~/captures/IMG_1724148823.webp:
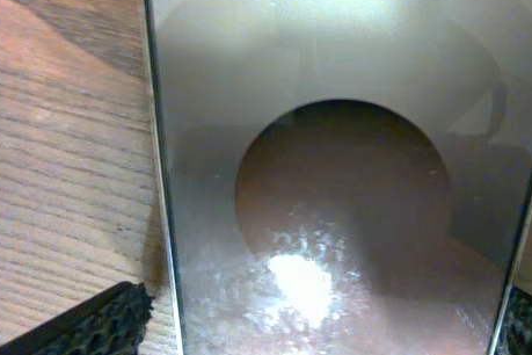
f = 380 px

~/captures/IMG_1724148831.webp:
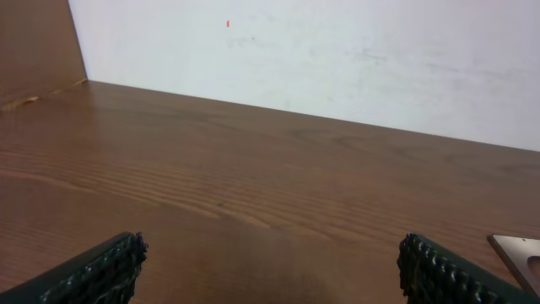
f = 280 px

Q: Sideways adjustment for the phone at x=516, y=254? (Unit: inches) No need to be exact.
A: 11 inches to the right.
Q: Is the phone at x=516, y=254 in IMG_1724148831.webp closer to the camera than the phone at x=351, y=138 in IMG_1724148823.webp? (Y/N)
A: N.
